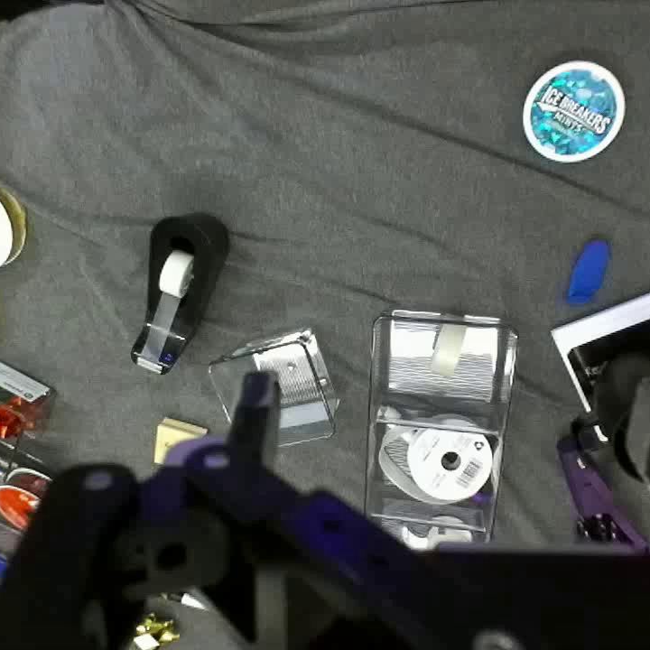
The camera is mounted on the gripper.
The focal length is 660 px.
Assess: is the black tape dispenser too wide for a finger spread of 4.4 inches? Reply YES or NO.
NO
Would moving the small white tape roll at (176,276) left or right bring it to the horizontal centre of the image?
right
